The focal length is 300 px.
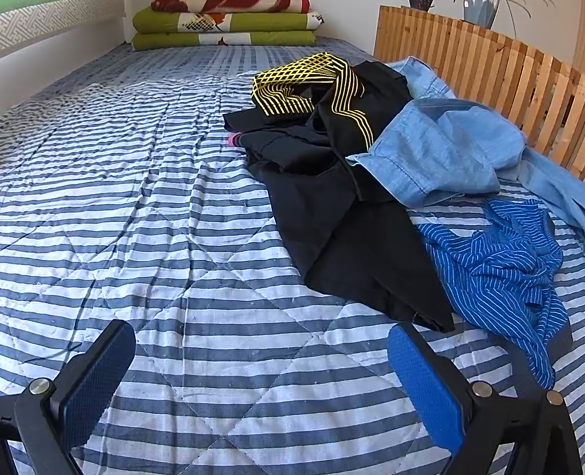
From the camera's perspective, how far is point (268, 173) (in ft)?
1.030

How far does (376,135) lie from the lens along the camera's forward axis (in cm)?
37.6

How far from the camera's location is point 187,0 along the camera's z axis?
0.984 metres

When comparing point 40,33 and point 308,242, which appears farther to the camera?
point 40,33

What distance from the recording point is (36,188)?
311mm

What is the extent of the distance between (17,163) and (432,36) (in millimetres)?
1203

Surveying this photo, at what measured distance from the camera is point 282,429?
16.6cm

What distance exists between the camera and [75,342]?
18.4 cm

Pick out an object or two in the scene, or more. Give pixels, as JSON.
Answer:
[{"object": "wooden slats", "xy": [527, 88]}]

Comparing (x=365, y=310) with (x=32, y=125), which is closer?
(x=365, y=310)

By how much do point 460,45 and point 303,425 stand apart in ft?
3.204

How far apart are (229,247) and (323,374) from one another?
0.463ft

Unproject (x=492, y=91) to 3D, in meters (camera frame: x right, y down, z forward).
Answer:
(0.526, -0.366, 0.578)

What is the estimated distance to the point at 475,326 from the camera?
23.1 cm

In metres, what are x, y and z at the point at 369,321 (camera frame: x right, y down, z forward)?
(0.063, 0.067, 0.231)

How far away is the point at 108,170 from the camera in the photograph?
1.157 ft

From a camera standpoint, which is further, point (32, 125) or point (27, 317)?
point (32, 125)

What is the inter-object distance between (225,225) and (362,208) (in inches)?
5.65
